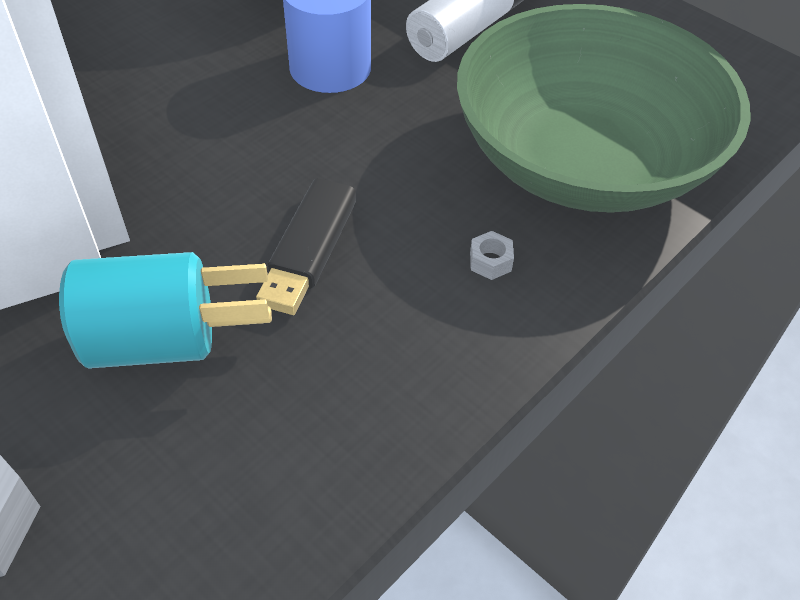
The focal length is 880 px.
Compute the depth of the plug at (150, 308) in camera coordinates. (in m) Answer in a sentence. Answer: The camera is 0.23 meters from the plug at (150, 308).
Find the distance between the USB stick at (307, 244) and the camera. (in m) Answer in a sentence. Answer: The USB stick at (307, 244) sits about 0.27 meters away.
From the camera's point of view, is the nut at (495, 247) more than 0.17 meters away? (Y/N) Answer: Y
